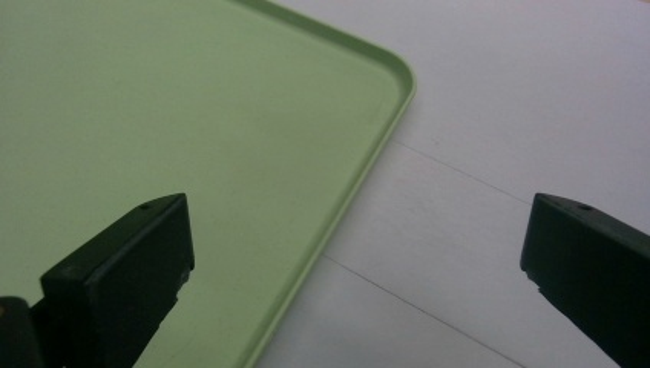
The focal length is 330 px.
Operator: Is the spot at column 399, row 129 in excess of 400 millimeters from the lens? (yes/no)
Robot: no
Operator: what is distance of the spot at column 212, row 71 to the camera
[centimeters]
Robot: roughly 23.8 centimeters
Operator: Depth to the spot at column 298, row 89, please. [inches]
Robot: roughly 9.2 inches
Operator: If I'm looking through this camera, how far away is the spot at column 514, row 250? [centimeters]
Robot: roughly 19.0 centimeters
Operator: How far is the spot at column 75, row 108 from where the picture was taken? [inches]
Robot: roughly 8.5 inches
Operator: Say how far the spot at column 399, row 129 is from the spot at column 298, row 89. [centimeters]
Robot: roughly 7.5 centimeters
